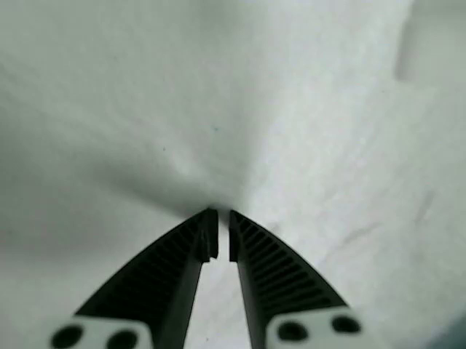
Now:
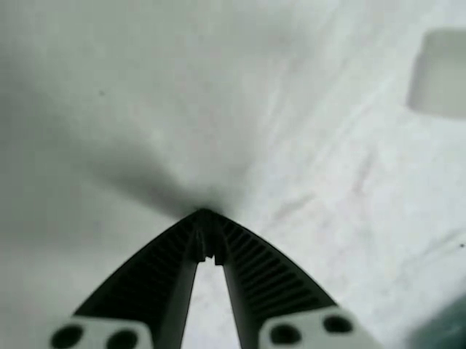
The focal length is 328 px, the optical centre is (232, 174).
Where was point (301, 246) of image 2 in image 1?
[358, 269]
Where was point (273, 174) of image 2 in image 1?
[350, 202]
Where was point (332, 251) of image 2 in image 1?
[383, 276]
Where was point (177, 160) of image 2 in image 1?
[272, 183]
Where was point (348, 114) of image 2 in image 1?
[424, 154]
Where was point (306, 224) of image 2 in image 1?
[367, 248]
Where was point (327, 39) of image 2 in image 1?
[421, 93]
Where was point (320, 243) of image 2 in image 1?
[375, 267]
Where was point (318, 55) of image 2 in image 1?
[412, 105]
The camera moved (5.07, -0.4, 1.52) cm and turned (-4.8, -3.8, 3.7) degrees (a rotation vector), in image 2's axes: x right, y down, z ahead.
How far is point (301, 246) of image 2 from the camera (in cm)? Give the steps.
Same point in image 1: (358, 269)
Lens distortion: small
Corrected for the turn = (358, 269) rotated by (4.8, 3.8, -3.7) degrees = (386, 233)
Disparity in x = 386 − 301 = 85 px
Pixels from centre = 386 − 232 = 154 px
Depth = (focal length × move right − pixels from centre × move ahead) / disparity = (328 × 5.07 − 154 × 1.52) / 85 = (1662.96 − 234.08) / 85 = 1428.88 / 85 = 16.8 cm
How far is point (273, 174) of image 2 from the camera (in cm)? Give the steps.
Same point in image 1: (350, 202)
Lens distortion: small
Corrected for the turn = (350, 202) rotated by (4.8, 3.8, -3.7) degrees = (376, 166)
Disparity in x = 376 − 273 = 103 px
Pixels from centre = 376 − 232 = 144 px
Depth = (focal length × move right − pixels from centre × move ahead) / disparity = (328 × 5.07 − 144 × 1.52) / 103 = (1662.96 − 218.88) / 103 = 1444.08 / 103 = 14.0 cm
